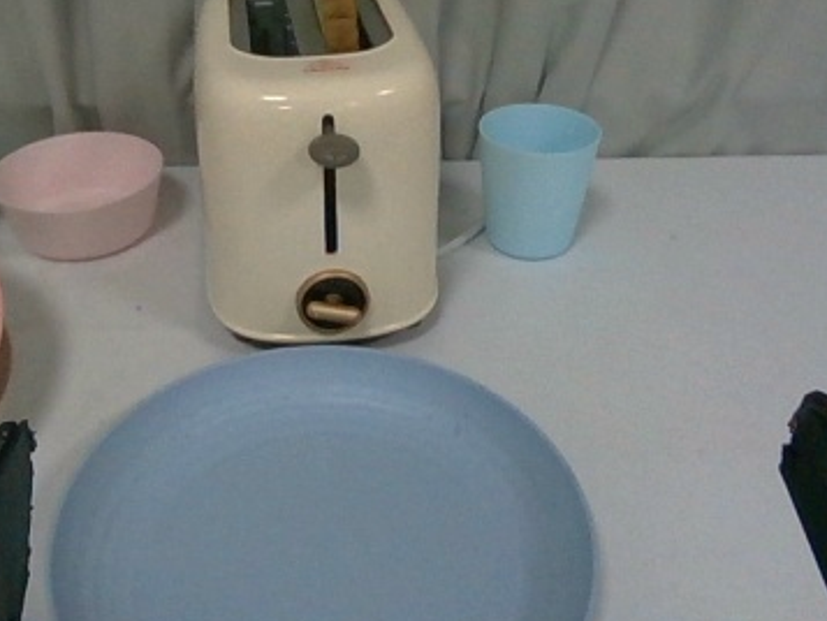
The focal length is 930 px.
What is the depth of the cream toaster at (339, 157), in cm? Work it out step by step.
Physical size ≈ 12.4 cm
Edges: (200, 157), (438, 157)
Apparent size = 438 - 200 = 238 px
Distance = focal length * physical size / apparent size = 930 * 12.4 / 238 = 48.5 cm
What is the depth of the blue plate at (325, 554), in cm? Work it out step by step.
Physical size ≈ 22.0 cm
Edges: (52, 556), (594, 556)
Apparent size = 594 - 52 = 542 px
Distance = focal length * physical size / apparent size = 930 * 22.0 / 542 = 37.7 cm
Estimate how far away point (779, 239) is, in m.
0.615
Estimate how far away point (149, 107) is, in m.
0.676
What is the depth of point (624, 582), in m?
0.385
